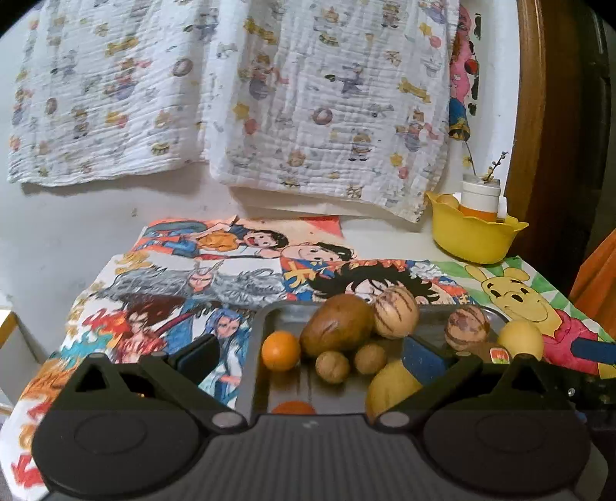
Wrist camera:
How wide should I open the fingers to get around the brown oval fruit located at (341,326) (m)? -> 0.065 m.
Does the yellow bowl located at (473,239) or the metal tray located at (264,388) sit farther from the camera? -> The yellow bowl.
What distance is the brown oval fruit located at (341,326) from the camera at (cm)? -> 23.6 cm.
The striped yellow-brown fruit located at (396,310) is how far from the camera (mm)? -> 262 mm.
